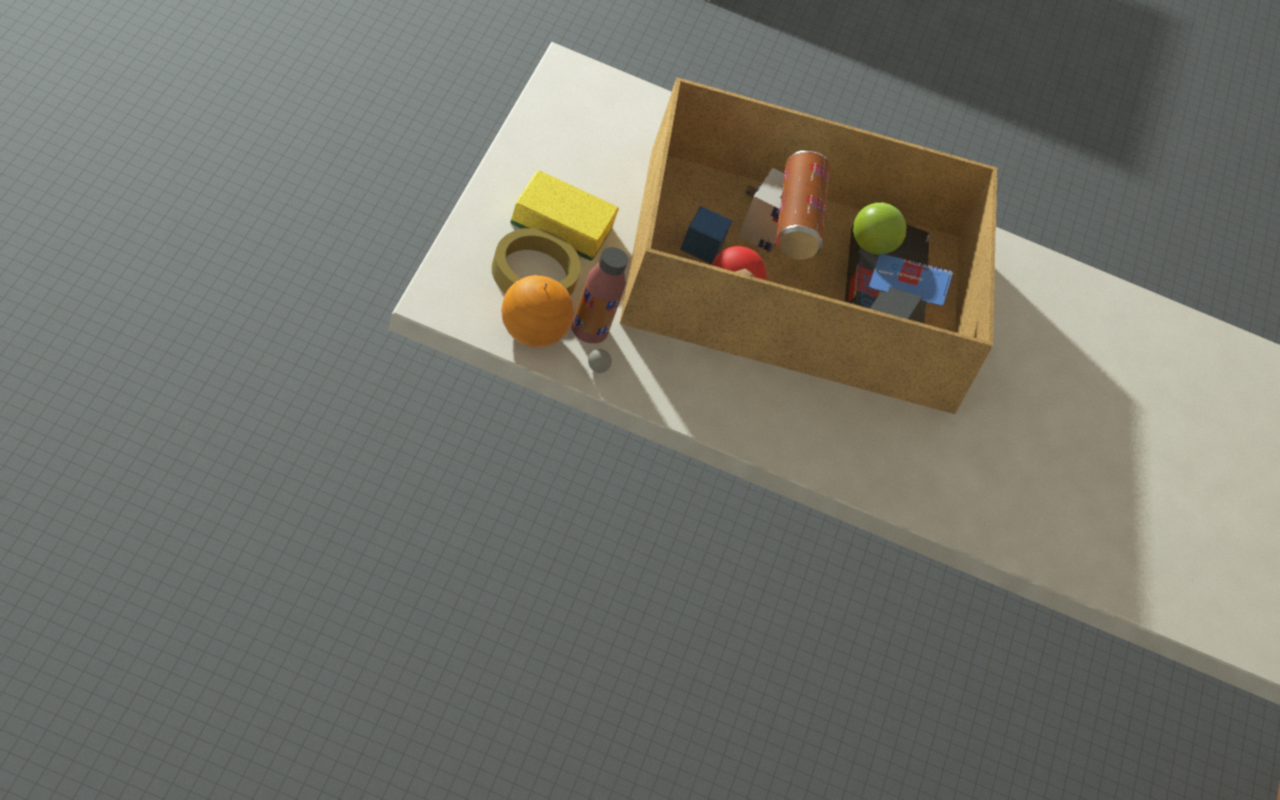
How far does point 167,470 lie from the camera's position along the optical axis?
3155mm

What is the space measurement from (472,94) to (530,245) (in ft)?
4.412

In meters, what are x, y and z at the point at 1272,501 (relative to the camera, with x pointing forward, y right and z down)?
(2.583, 0.736, 0.118)

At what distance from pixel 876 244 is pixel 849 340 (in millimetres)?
130

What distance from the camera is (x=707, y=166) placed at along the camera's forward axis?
2.710 m

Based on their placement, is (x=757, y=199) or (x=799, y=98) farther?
(x=799, y=98)

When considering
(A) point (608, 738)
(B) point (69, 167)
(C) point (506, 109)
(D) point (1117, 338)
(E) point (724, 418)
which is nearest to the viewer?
(E) point (724, 418)

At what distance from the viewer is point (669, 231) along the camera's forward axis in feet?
8.593

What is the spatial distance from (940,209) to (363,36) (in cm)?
147.6

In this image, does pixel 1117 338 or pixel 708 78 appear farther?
pixel 708 78

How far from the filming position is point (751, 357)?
2.519 m

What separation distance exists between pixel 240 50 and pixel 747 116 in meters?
1.393

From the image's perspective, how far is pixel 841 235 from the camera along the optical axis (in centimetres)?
269.0

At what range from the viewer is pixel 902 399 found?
2.539 m

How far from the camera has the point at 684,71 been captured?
13.157 feet

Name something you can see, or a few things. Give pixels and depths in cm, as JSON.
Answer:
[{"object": "sponge", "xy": [565, 213], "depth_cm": 254.9}, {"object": "cube", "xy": [706, 235], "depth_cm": 257.2}]

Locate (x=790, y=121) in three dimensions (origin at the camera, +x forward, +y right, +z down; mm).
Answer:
(2642, 179, -331)

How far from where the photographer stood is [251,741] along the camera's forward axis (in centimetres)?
290.8
